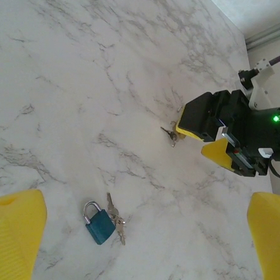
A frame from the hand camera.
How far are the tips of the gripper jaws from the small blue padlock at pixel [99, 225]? 17 centimetres
